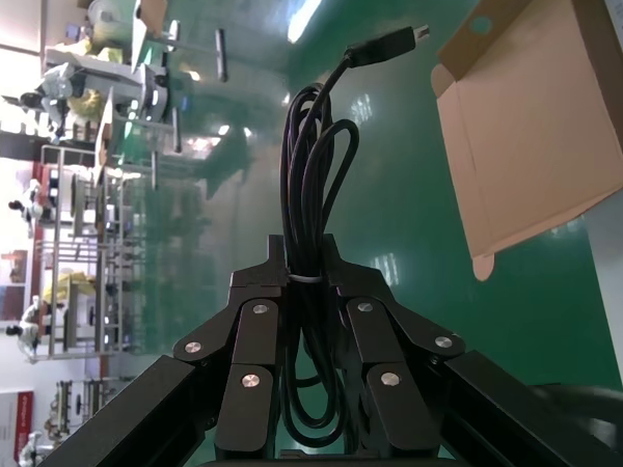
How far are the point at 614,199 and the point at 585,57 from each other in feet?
0.459

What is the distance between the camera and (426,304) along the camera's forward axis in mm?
683

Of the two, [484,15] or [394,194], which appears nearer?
[484,15]

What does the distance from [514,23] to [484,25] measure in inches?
1.20

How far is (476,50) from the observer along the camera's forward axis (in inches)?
21.74

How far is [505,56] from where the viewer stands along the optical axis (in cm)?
53.0

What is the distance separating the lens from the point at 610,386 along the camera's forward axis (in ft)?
1.547

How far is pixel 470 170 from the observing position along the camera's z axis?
1.926 feet

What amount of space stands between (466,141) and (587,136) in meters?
0.155

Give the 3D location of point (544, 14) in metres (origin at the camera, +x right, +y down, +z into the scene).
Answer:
(0.237, -0.225, 0.486)

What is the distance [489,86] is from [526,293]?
24.6cm

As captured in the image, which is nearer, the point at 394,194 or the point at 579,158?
the point at 579,158

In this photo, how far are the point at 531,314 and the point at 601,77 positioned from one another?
0.853 ft

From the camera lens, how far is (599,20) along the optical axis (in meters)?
0.472

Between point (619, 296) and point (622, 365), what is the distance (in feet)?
0.219

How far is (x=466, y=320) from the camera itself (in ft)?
2.031

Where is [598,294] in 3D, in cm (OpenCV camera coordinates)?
(29.0, 6.2, 48.3)

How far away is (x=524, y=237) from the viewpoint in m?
0.523

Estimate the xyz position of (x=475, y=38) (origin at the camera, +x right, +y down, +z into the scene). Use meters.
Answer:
(0.187, -0.224, 0.540)

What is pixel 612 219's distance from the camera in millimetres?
473

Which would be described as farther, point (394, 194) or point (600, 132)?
point (394, 194)
